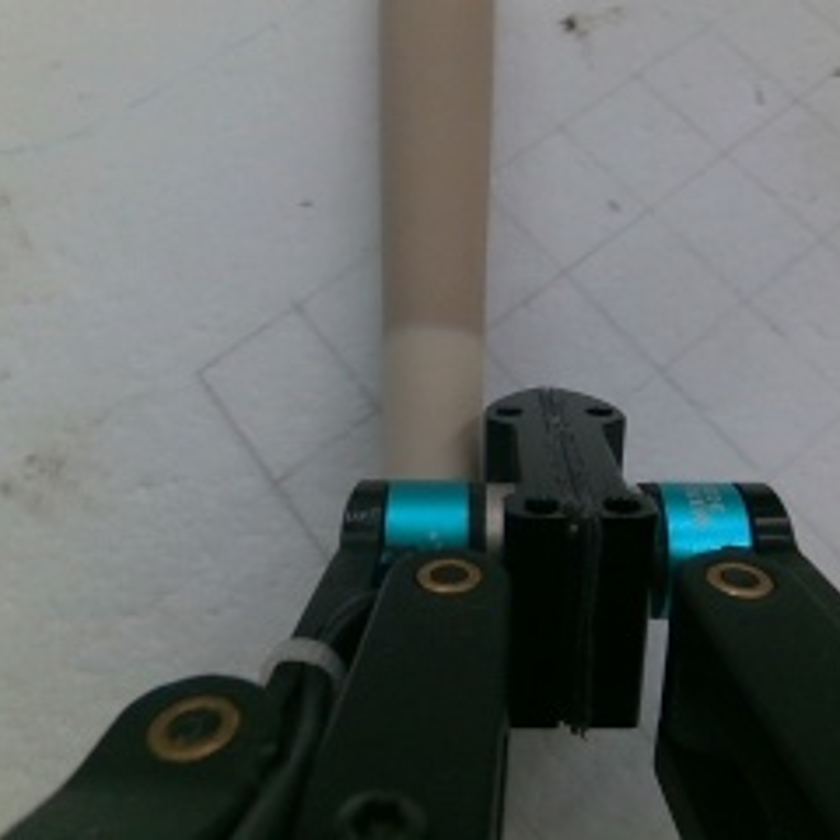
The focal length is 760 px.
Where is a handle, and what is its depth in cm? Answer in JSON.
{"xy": [432, 211], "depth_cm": 13.2}
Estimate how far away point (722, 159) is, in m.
0.138
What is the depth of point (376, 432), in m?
0.116
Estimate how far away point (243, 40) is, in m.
0.151
